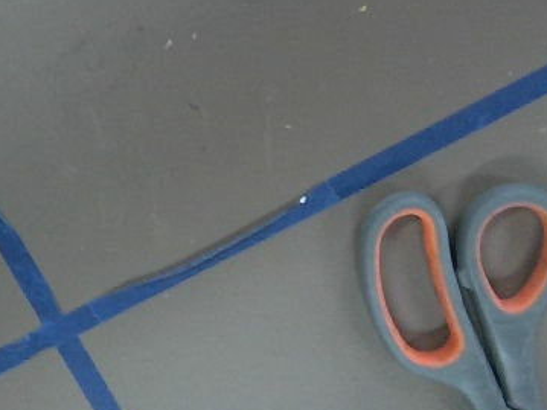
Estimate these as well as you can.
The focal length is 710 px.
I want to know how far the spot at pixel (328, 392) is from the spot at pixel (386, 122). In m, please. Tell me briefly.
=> About 0.108 m apart.
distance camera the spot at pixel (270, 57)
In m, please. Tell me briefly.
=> Close to 0.256 m.
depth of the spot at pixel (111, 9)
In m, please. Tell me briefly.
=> Maybe 0.247 m.
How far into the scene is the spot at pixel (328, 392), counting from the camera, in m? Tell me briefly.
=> Roughly 0.287 m.
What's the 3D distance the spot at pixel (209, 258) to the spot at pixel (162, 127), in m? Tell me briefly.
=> Around 0.053 m, point to point.
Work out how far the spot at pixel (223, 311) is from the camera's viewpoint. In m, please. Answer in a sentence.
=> Its depth is about 0.275 m.
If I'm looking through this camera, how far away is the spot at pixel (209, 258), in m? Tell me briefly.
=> Somewhere near 0.268 m.
